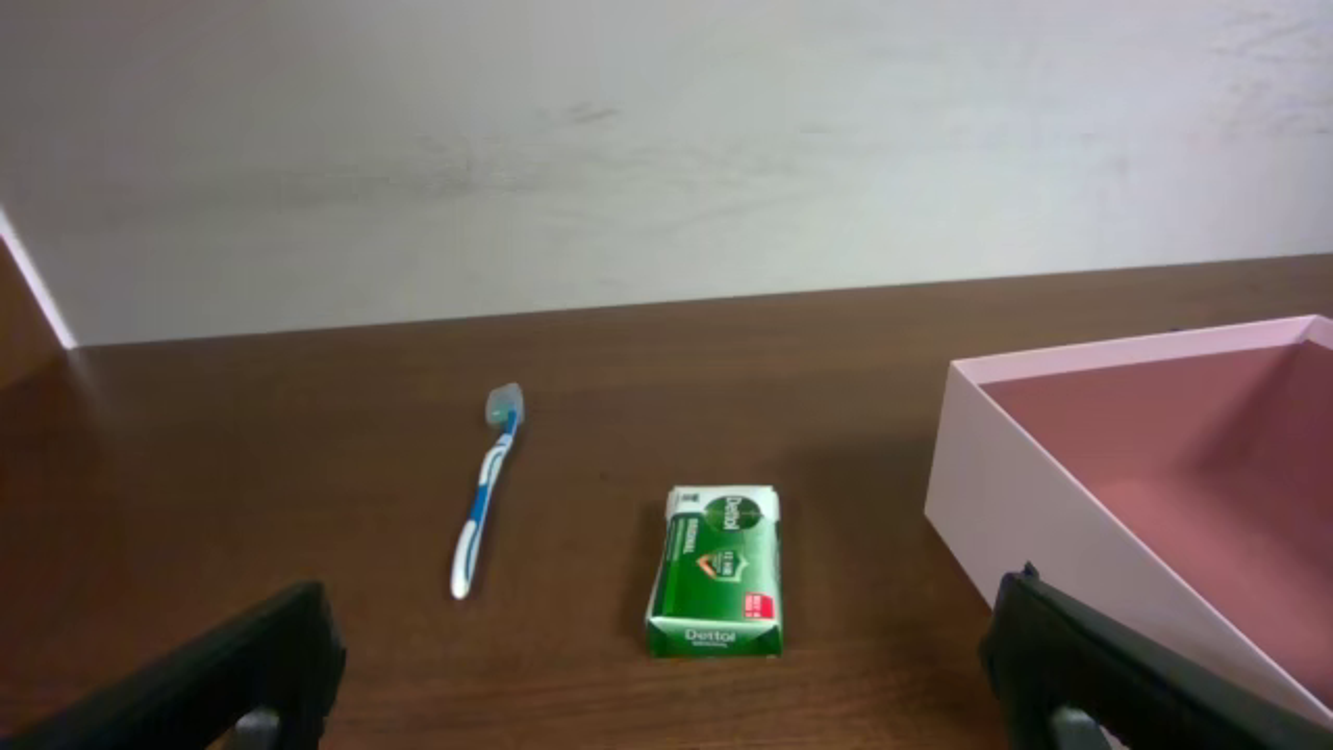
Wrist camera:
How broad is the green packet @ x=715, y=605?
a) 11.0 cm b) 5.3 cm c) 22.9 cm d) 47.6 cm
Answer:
b
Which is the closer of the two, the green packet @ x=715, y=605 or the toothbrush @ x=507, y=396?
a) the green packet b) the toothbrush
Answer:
a
